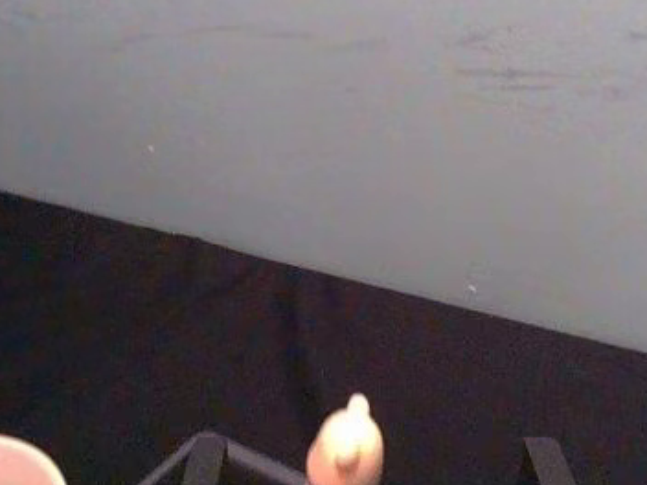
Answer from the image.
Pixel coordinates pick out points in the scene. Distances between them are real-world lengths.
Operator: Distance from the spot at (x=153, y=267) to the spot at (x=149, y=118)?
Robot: 12.1 centimeters
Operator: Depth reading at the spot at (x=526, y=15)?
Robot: 38.4 centimeters
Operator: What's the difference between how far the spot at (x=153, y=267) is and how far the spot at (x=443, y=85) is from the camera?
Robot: 14.2 centimeters
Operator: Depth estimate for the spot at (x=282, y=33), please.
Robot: 47.8 centimeters
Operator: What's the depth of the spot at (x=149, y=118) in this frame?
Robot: 58.7 centimeters
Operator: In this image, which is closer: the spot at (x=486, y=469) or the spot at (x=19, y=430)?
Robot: The spot at (x=486, y=469)
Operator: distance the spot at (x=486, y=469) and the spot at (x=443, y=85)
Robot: 21.9 centimeters
